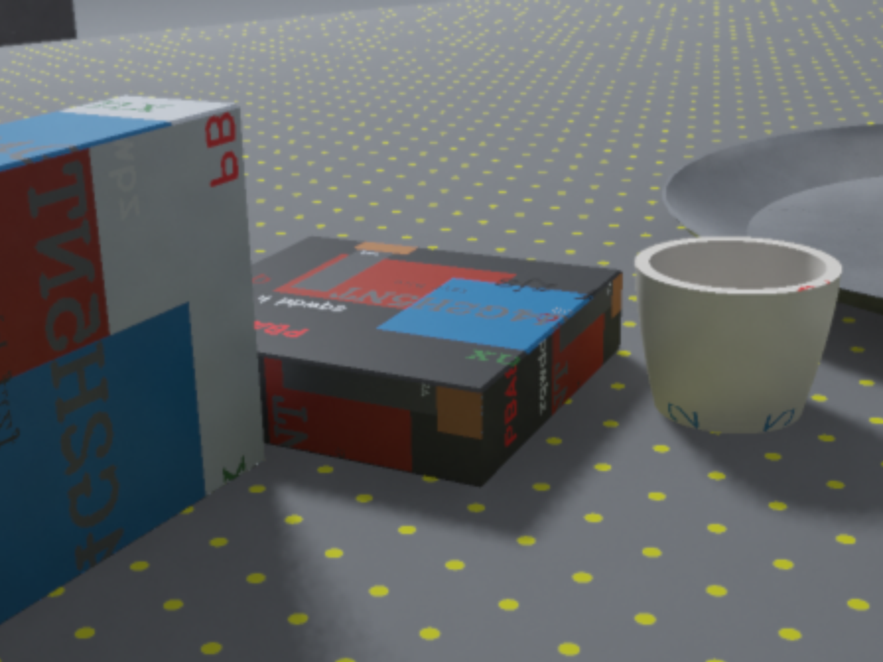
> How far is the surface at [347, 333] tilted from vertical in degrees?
90
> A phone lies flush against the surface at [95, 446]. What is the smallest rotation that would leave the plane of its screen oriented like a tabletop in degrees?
90
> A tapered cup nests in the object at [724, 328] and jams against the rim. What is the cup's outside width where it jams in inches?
1.6
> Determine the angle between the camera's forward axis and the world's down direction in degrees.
70
